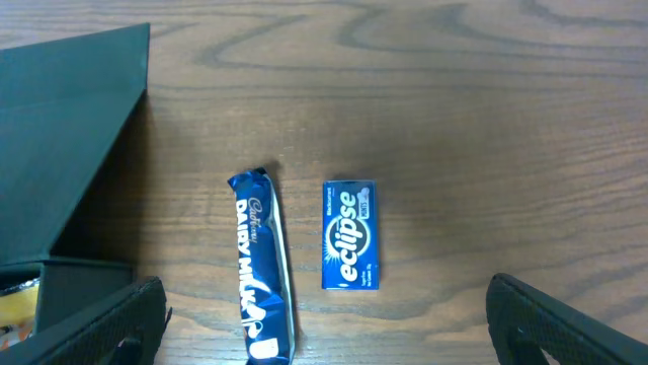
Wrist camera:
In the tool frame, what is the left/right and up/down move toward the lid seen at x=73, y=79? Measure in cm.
24.8cm left / 2.8cm up
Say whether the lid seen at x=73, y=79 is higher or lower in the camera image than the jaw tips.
higher
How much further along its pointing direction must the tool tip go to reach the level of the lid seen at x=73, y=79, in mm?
263mm
